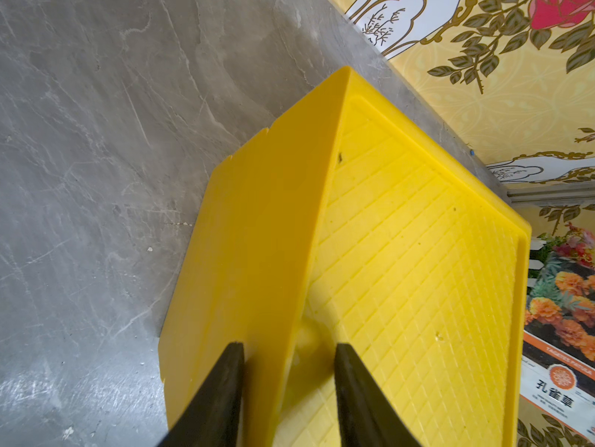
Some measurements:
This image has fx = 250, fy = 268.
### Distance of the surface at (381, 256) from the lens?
I'd say 11.2 cm.

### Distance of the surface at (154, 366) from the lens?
I'd say 25.3 cm.

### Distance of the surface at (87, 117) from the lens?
I'd say 22.2 cm.

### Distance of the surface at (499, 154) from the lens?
I'd say 65.3 cm.

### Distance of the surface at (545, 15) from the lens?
I'd say 36.4 cm.

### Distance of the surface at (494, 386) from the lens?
I'd say 16.5 cm.

